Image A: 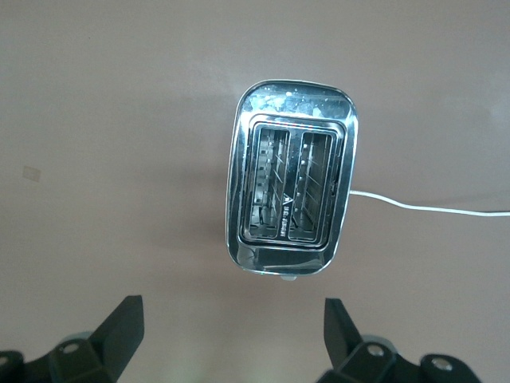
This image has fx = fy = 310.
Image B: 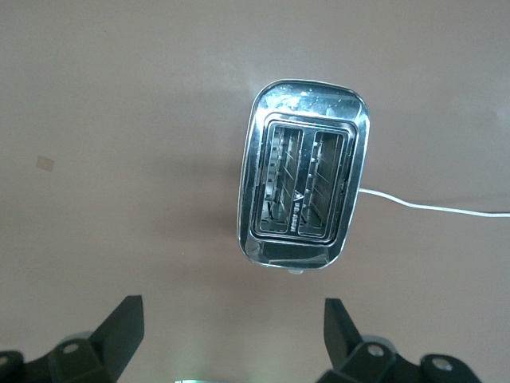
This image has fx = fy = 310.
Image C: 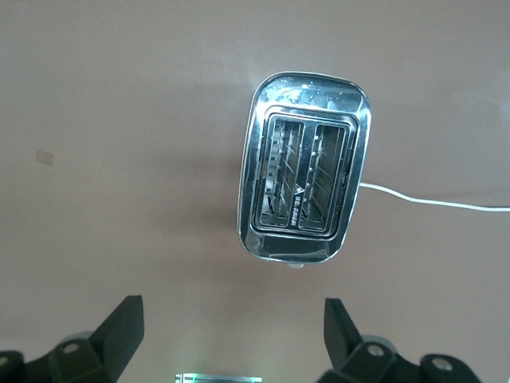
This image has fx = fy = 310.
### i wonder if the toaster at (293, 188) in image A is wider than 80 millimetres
yep

